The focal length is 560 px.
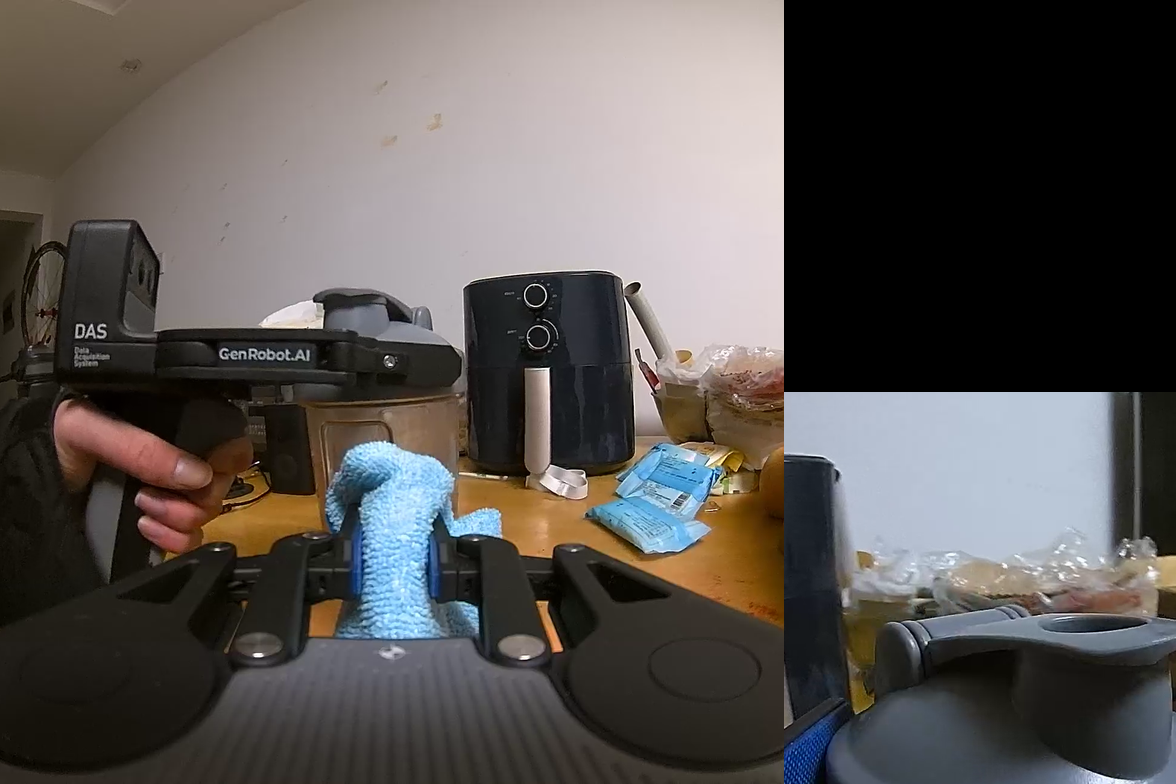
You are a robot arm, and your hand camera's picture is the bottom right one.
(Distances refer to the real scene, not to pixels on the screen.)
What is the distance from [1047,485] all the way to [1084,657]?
1308 millimetres

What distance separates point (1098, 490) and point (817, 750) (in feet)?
4.79

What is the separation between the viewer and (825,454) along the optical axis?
3.231 ft

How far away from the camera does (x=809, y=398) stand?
94.7 cm

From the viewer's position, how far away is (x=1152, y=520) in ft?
5.01

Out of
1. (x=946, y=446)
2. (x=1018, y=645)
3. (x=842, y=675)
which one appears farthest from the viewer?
(x=946, y=446)

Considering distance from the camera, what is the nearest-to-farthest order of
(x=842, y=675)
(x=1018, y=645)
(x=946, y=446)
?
(x=1018, y=645) → (x=842, y=675) → (x=946, y=446)

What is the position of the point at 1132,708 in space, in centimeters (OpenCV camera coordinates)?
(2.7, 2.1, 9.5)

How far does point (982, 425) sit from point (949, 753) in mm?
1180

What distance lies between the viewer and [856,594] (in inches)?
28.22

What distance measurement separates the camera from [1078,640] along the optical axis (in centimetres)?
9.9

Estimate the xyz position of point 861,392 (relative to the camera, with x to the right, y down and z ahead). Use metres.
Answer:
(-0.231, -0.374, 1.015)

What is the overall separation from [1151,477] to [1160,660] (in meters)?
1.52

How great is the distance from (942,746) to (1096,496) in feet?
4.78

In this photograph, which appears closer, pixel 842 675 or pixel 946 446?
pixel 842 675

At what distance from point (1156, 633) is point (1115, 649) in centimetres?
1.2

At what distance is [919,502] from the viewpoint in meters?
1.13

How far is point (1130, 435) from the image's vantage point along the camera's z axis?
155.1 cm

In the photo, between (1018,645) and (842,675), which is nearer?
(1018,645)

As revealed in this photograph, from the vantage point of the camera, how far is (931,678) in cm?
11.8

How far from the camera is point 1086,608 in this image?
1.833 feet

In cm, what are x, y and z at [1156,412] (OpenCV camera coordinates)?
(50.4, -50.6, 149.8)
